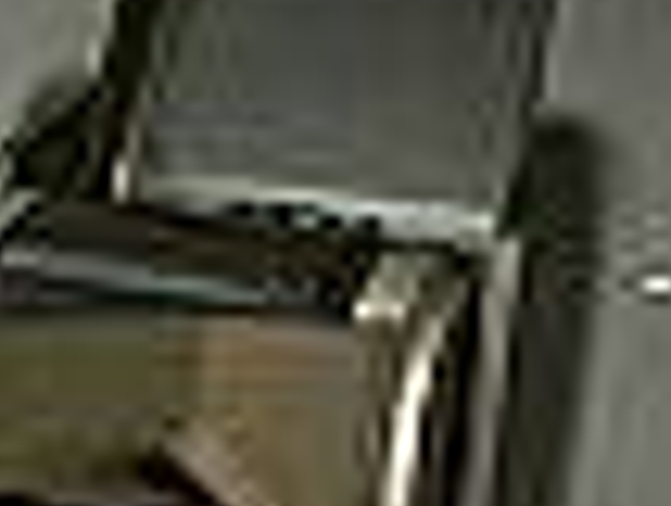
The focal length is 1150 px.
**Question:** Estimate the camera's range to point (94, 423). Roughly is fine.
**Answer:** It's about 23 cm away.

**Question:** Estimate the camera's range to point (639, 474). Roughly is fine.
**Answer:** It's about 38 cm away.

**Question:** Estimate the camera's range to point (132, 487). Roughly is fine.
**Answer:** It's about 27 cm away.

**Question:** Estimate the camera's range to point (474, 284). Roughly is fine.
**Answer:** It's about 36 cm away.

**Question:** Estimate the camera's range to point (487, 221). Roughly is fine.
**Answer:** It's about 44 cm away.

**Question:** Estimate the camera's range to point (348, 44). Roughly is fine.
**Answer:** It's about 49 cm away.

